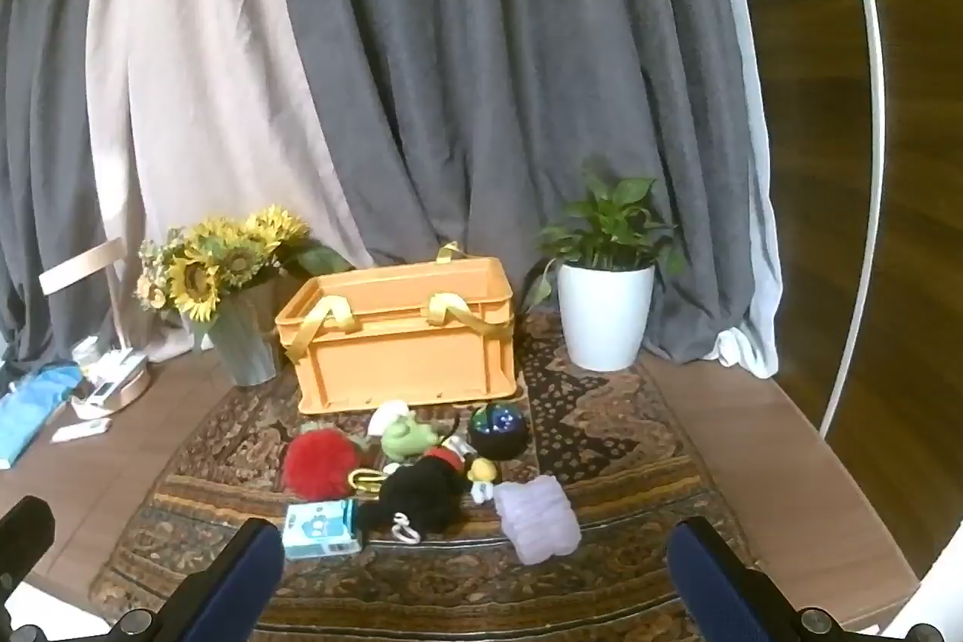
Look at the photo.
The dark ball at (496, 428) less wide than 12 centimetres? Yes
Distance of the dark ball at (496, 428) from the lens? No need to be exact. Looks like 48 centimetres.
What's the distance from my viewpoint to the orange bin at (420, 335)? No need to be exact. 57 centimetres.
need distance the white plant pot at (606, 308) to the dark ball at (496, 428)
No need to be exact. Around 25 centimetres.
